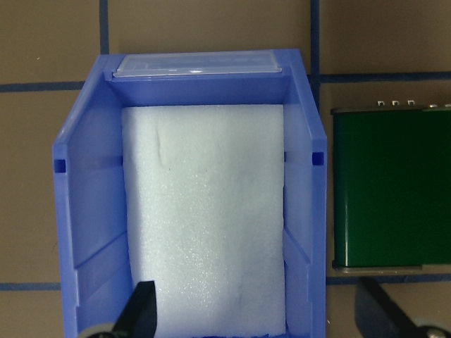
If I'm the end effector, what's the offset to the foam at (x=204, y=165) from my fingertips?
Left 38 millimetres, up 41 millimetres, forward 195 millimetres.

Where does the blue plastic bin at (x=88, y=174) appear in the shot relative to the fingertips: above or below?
Above.

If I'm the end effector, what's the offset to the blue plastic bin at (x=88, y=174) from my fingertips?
Left 131 millimetres, up 41 millimetres, forward 121 millimetres.

